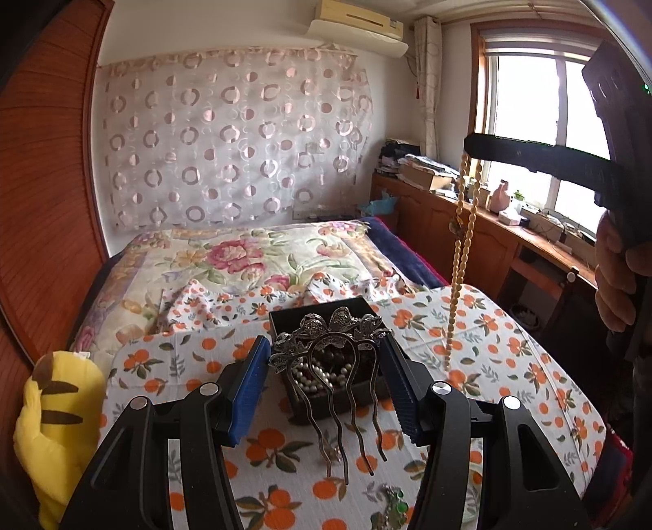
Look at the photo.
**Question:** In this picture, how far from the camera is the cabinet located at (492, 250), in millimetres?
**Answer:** Roughly 1215 mm

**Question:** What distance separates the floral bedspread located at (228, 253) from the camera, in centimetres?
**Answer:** Roughly 109.4 cm

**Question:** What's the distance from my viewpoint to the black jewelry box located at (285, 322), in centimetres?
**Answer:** Roughly 30.6 cm

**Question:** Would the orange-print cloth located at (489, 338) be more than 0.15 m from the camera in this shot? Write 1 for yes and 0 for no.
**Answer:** 1

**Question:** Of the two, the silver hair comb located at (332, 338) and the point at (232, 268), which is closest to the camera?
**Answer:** The silver hair comb located at (332, 338)

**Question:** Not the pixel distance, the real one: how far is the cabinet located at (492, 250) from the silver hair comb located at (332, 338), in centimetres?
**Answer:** Roughly 147.0 cm

